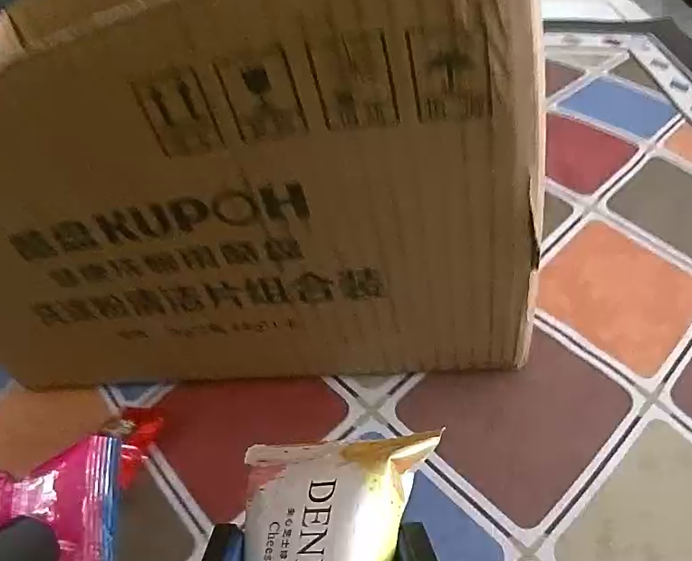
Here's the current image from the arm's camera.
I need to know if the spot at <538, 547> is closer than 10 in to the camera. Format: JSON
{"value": true}
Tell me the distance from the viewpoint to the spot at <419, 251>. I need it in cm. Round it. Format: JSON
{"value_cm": 16}
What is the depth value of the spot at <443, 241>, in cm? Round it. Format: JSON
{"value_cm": 15}
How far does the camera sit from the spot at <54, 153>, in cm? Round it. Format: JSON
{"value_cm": 14}
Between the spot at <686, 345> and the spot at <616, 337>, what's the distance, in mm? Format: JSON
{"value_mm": 31}
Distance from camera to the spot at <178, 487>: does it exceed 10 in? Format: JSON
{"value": false}
